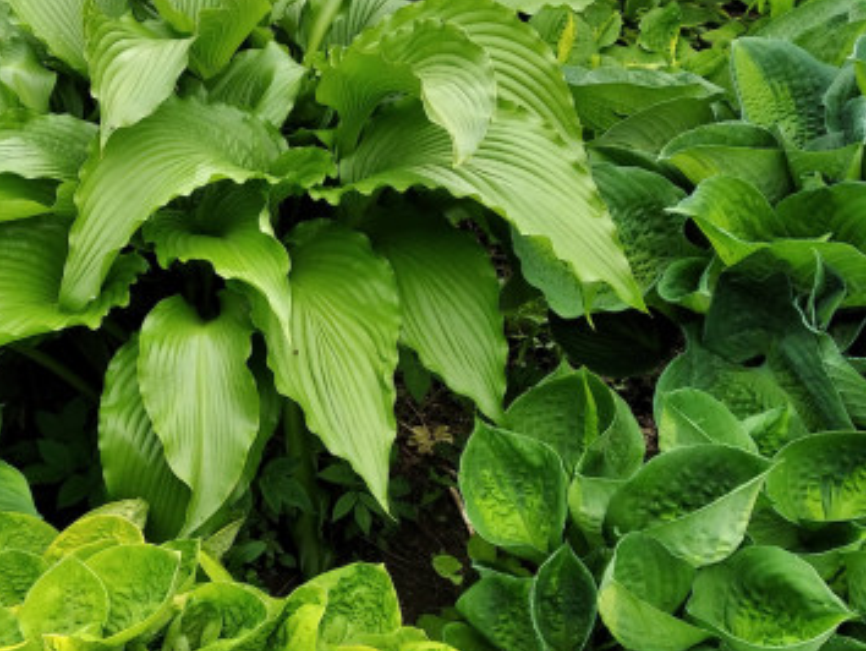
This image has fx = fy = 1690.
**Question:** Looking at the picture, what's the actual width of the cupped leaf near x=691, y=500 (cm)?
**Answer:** That'd be about 15.1cm.

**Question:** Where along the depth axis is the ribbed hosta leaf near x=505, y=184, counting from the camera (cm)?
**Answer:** The depth is 178.2cm.

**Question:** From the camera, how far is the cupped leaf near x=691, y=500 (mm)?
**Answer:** It's 1612mm away.

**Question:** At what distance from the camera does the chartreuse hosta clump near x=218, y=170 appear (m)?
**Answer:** The camera is 1.739m from the chartreuse hosta clump near x=218, y=170.

